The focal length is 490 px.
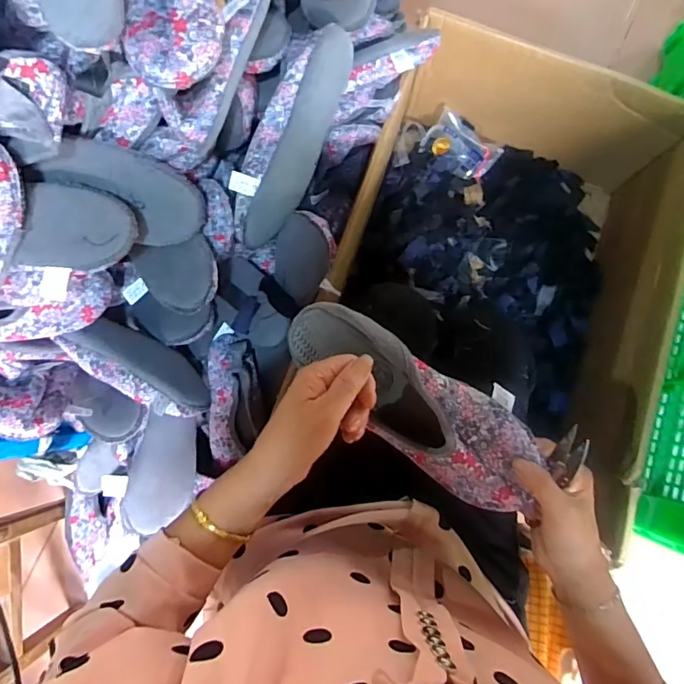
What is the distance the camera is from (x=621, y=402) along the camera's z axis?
73.5cm

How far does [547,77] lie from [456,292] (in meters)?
0.389

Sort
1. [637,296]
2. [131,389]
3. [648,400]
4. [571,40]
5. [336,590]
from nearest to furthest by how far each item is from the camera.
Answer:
[336,590], [131,389], [648,400], [637,296], [571,40]

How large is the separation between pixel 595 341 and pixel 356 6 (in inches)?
25.74

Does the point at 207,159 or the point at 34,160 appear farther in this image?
the point at 207,159

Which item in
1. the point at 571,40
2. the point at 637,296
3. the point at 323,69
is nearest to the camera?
the point at 323,69

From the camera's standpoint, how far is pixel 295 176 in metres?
0.606

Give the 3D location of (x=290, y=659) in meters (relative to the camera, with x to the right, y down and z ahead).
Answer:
(-0.030, 0.184, 0.283)

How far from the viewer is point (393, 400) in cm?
46.1

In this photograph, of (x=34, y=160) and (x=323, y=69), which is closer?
(x=34, y=160)

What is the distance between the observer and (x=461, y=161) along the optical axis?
3.125ft

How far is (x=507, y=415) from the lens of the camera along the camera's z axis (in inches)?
16.56

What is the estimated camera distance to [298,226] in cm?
62.1

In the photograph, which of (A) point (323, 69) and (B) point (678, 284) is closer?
(A) point (323, 69)

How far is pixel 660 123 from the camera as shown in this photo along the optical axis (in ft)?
2.561

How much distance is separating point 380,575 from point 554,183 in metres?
0.860

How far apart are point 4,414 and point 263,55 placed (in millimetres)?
498

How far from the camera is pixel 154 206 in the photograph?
0.515m

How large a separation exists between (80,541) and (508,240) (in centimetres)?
94.7

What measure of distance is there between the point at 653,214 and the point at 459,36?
435 mm

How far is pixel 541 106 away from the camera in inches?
33.90

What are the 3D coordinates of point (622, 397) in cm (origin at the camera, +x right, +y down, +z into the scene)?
(42.3, 8.3, 73.7)

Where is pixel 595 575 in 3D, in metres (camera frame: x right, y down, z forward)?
(0.208, 0.191, 0.401)
